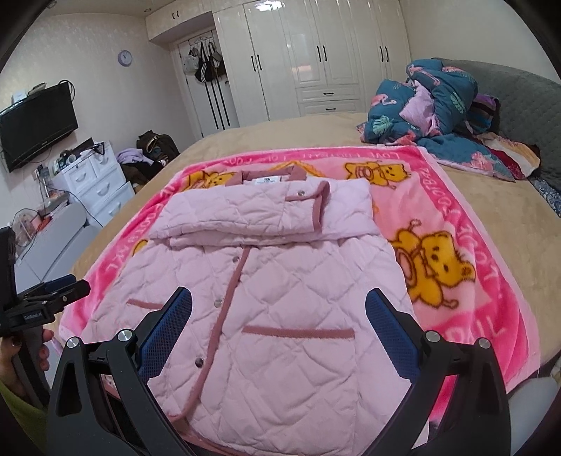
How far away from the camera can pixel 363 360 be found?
19.7cm

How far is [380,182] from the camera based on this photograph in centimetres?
55.8

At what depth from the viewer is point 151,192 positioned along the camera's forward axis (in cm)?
87.3

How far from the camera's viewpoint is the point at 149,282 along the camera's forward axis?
360 millimetres

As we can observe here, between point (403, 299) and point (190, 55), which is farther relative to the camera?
point (190, 55)

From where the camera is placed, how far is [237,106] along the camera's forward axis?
2.427 meters

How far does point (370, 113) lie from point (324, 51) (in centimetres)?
183.2

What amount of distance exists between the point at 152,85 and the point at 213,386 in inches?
130.44

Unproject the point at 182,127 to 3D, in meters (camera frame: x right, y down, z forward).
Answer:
(-1.549, -1.659, 2.935)

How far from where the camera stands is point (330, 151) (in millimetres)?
798

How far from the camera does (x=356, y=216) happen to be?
387 mm

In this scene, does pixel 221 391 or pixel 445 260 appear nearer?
pixel 221 391

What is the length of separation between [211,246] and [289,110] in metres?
2.550

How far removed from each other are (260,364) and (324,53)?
2886 millimetres

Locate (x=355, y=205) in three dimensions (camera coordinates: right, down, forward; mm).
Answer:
(152, -50, 410)

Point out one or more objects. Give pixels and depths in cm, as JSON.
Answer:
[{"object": "crumpled teal quilt", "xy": [438, 105], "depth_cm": 68.0}, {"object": "pink quilted jacket", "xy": [266, 218], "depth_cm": 40.6}, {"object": "pink cartoon blanket", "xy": [455, 245], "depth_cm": 31.7}]

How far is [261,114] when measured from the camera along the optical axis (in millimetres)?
2488
